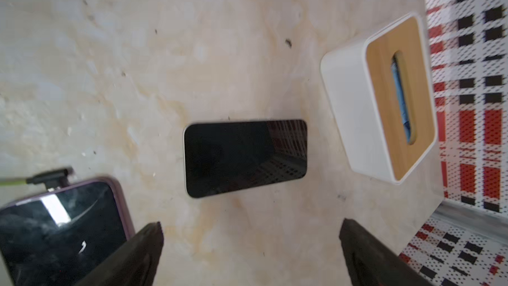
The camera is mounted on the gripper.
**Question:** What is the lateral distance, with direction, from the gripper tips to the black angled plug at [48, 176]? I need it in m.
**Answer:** Left 0.152 m

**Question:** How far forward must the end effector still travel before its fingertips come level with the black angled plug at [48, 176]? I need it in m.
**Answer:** 0.048 m

